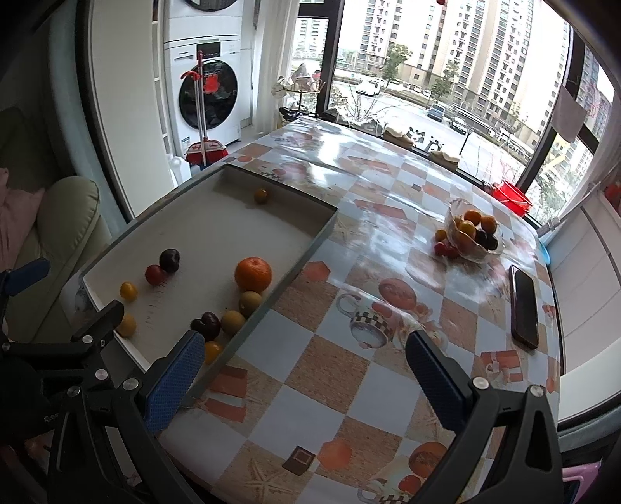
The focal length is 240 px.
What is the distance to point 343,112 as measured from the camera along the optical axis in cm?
162.4

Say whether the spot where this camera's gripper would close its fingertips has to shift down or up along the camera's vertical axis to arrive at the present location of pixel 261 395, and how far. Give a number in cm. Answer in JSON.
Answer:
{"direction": "down", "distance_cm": 8.1}

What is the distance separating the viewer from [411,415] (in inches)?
7.32

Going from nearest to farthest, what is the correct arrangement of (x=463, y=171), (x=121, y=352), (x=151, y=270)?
1. (x=121, y=352)
2. (x=151, y=270)
3. (x=463, y=171)

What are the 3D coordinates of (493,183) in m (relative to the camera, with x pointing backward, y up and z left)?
(-1.254, 0.592, -1.372)

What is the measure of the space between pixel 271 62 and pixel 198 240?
5.762 ft

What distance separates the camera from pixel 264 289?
10.07 inches

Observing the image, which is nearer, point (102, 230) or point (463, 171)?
point (102, 230)

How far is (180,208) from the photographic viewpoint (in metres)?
0.315

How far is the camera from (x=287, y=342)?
227 millimetres

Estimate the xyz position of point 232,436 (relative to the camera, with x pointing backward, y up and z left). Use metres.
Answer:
(-0.162, -0.149, 0.062)

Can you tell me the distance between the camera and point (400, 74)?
6.658ft

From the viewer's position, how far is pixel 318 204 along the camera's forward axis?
1.044ft

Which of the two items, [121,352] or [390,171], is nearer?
[121,352]

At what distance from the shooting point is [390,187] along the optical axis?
42.6cm

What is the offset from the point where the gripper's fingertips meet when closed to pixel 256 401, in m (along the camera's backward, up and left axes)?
(-0.057, -0.086, 0.044)

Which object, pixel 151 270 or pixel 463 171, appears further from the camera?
pixel 463 171

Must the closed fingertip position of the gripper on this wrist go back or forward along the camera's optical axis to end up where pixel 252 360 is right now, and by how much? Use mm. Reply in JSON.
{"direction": "forward", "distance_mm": 82}

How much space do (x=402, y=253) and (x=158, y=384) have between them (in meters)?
0.323

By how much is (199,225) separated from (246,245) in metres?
0.079

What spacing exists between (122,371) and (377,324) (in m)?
0.282

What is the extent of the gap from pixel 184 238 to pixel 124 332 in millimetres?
148

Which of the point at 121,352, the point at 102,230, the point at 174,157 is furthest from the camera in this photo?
the point at 174,157

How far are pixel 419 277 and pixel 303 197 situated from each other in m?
0.194

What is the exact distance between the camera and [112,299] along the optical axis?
0.219 meters

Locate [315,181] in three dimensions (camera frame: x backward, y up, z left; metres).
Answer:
(-0.403, 0.147, -0.021)

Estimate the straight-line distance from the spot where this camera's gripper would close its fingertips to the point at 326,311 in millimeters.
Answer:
127
